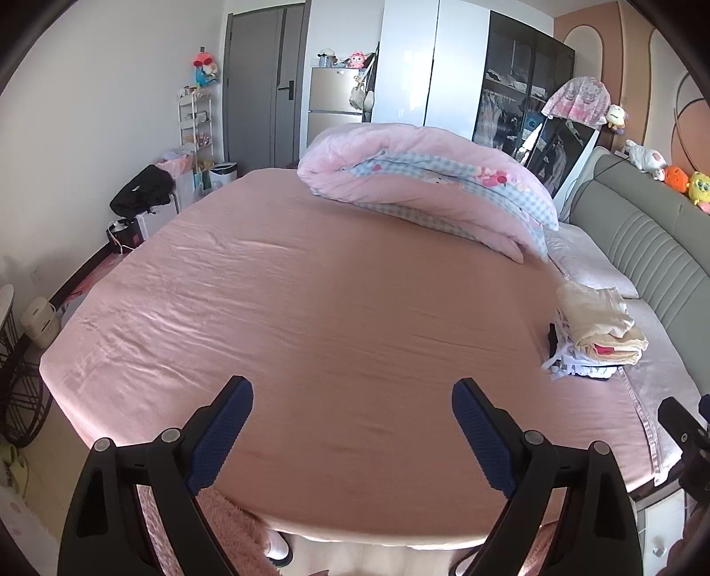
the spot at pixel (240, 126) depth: 220 cm
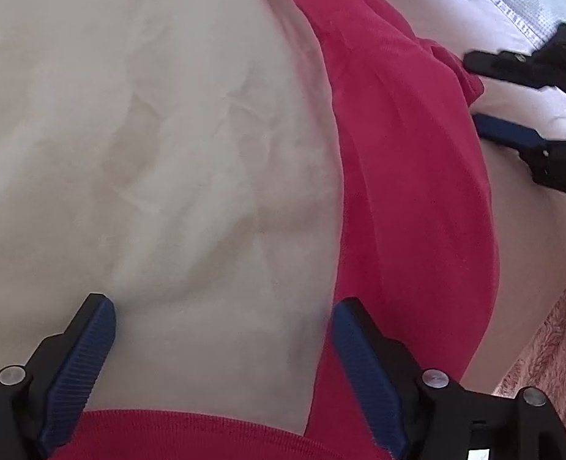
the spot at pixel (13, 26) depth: 12 cm
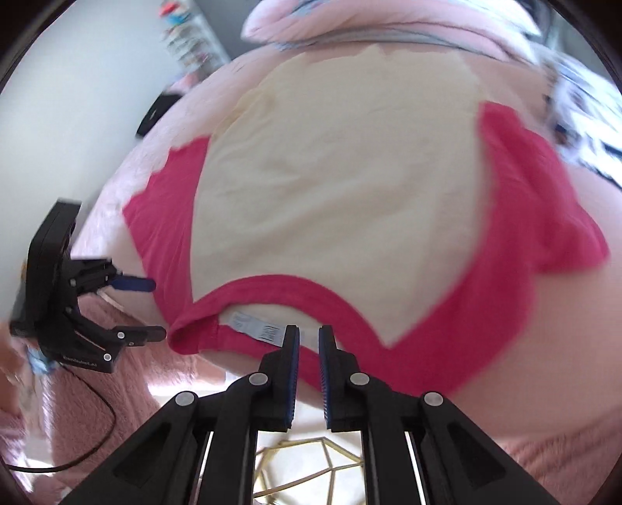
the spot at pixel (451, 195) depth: 18 cm
